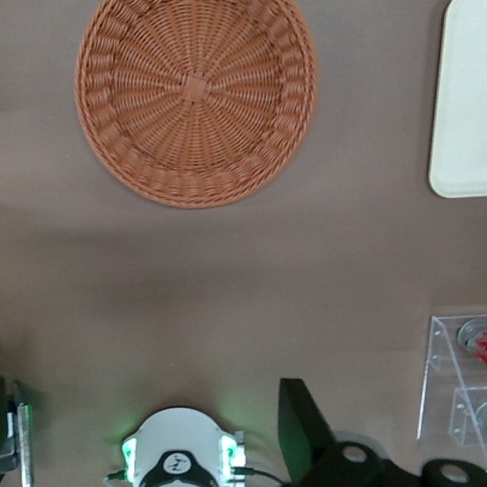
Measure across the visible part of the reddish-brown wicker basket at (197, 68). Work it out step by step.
Physical span ≈ 28.5 cm
Edges: (85, 35), (307, 124)
Span in pixels = √((307 − 85)² + (124 − 35)²) = 239 px
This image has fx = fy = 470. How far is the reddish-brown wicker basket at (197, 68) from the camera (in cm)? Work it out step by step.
Depth = focal length × physical span / span in pixels = 470 × 28.5 / 239 = 56.0 cm
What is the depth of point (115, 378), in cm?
74.4
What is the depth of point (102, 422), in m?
0.769
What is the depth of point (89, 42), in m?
0.546
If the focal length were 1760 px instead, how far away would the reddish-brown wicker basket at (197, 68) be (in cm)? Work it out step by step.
Depth = focal length × physical span / span in pixels = 1760 × 28.5 / 239 = 209.9 cm
